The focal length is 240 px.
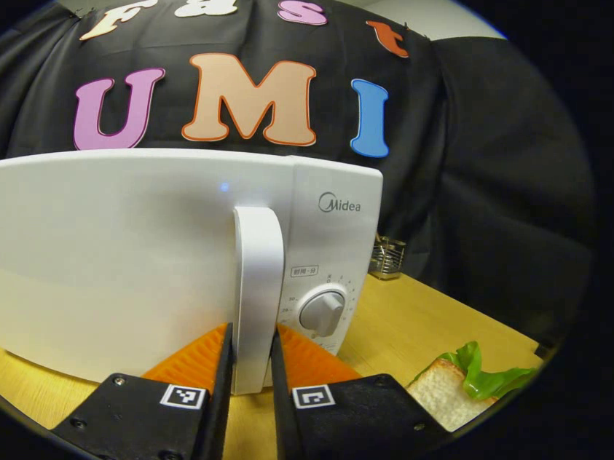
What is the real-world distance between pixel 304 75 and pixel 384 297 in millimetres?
670

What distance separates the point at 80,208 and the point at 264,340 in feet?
0.442

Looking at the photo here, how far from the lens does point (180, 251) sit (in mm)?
111

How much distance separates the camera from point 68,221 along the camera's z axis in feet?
0.252

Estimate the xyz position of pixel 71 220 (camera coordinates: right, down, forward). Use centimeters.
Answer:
(-12.6, -0.5, 7.8)

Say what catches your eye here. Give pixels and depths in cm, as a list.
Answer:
- dial (322, 311): 15.6 cm
- jar (387, 258): 56.3 cm
- white microwave (112, 252): 9.4 cm

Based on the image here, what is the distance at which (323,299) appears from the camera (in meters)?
0.154

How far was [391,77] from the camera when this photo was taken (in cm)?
61.7

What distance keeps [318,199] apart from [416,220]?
0.705m

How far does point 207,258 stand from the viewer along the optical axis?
0.386 feet

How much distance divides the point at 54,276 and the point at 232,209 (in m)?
0.130

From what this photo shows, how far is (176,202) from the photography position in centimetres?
10.4

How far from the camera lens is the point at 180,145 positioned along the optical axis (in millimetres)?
470

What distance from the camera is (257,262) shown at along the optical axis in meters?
0.104

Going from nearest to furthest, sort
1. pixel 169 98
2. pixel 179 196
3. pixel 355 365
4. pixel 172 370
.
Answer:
pixel 172 370 → pixel 179 196 → pixel 355 365 → pixel 169 98

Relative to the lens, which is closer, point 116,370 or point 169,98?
point 116,370

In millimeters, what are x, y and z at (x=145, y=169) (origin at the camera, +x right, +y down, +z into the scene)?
(-79, -35, 92)

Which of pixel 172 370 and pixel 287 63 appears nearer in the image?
pixel 172 370
